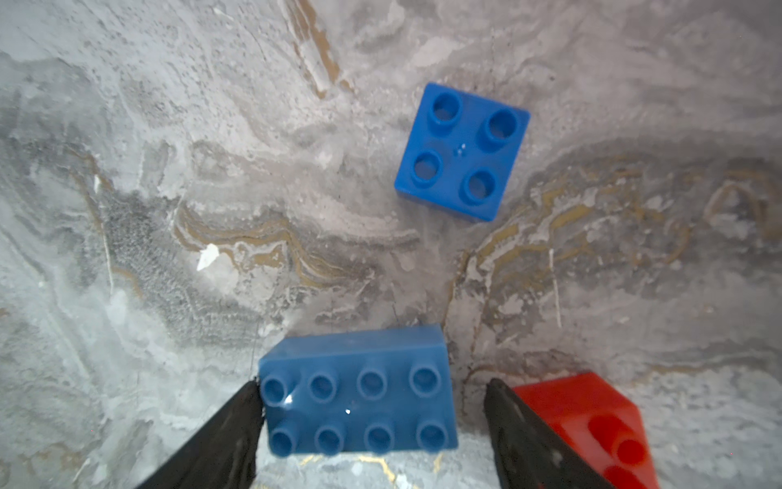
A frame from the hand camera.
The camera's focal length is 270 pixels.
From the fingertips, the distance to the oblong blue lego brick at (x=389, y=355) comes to 2 cm.
